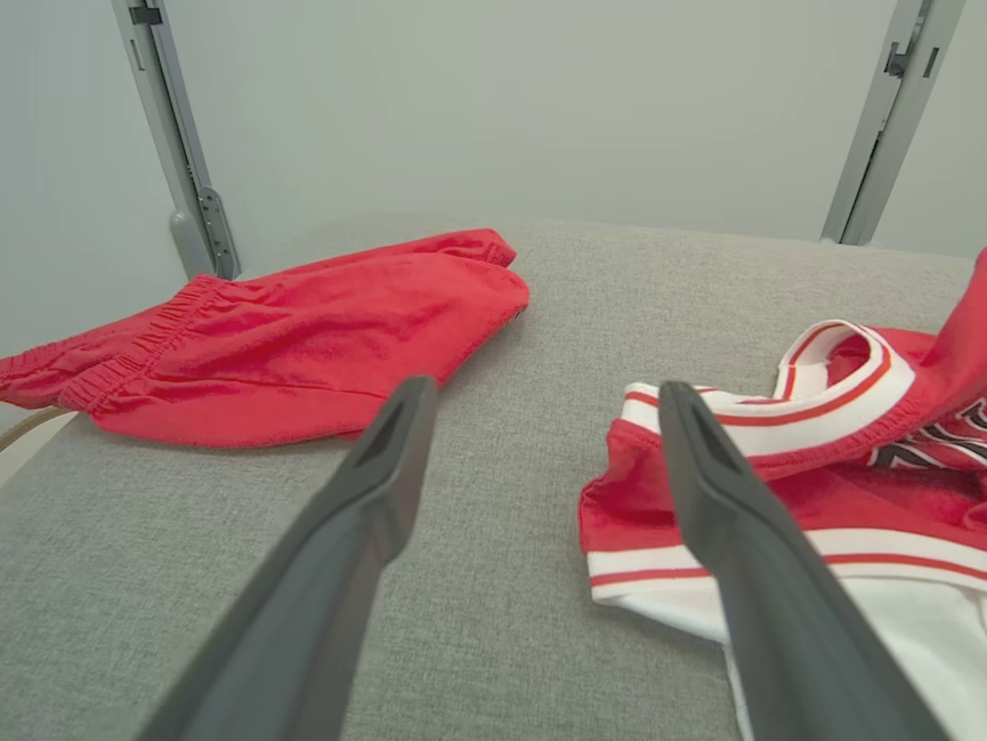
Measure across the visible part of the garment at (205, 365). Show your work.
Real span ≈ 28.3 cm
Opposite edges: (5, 400), (517, 313)
Span in the image = √((517 − 5)² + (400 − 313)²) = 519 px
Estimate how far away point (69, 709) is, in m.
0.172
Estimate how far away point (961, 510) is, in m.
0.218
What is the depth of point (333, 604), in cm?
6.7
